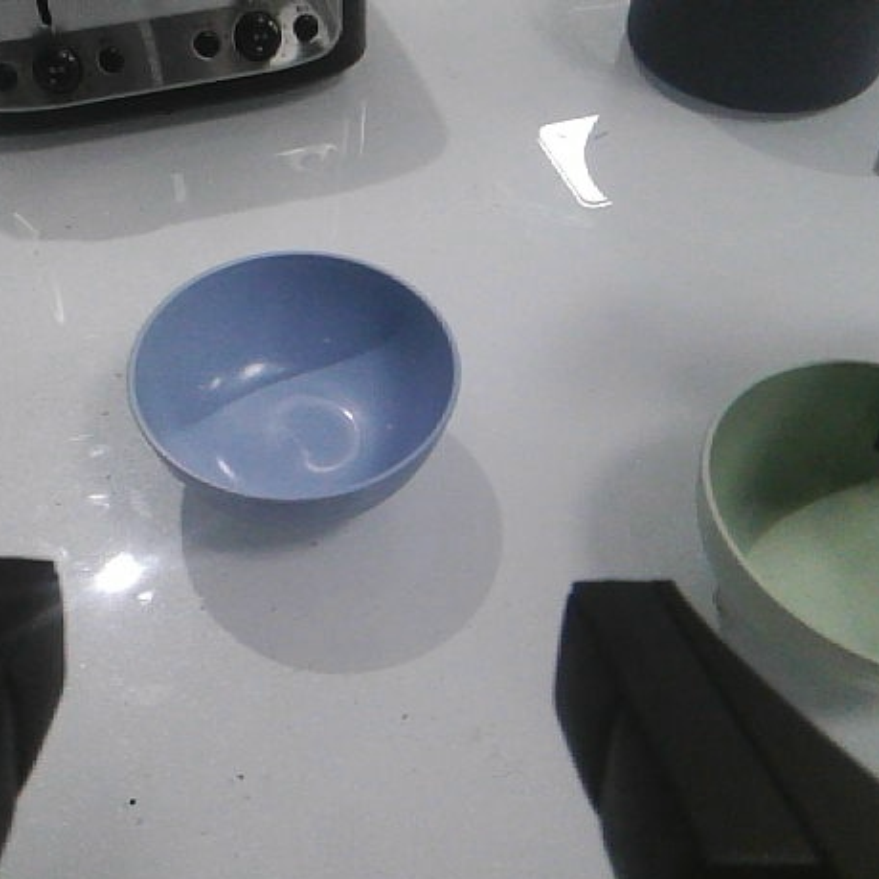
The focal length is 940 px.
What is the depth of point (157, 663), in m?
0.358
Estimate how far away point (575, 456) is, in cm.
41.5
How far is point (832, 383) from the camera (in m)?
0.370
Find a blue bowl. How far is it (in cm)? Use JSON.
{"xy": [295, 378], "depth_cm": 43.5}
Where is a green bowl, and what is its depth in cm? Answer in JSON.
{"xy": [818, 531], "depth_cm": 38.2}
